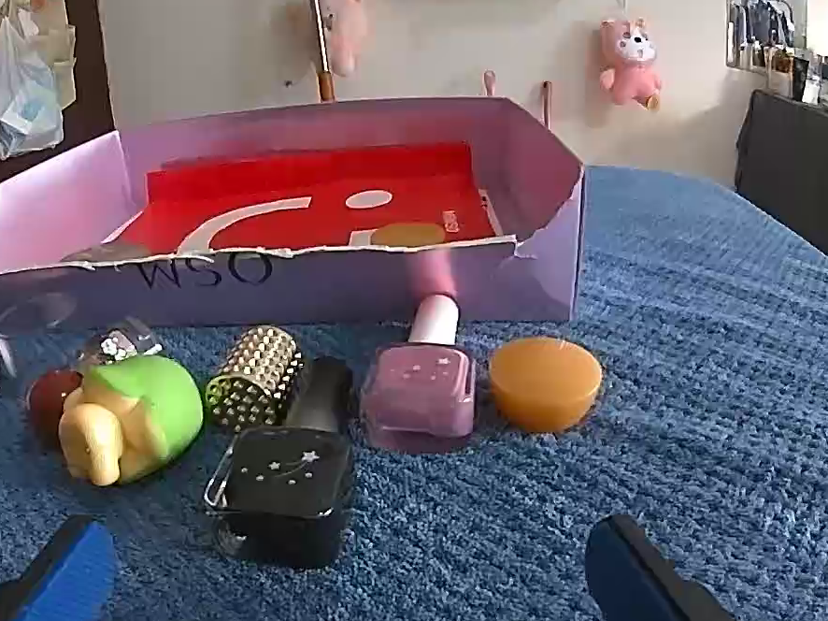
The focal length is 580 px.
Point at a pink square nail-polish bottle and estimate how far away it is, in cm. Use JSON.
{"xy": [421, 387], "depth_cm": 17.2}
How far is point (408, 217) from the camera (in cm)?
35.3
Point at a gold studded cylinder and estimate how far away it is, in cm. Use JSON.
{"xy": [249, 392], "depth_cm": 18.1}
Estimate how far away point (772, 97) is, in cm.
107.4
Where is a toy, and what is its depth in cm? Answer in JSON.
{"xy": [135, 413], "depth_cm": 15.9}
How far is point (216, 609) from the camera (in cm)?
13.0
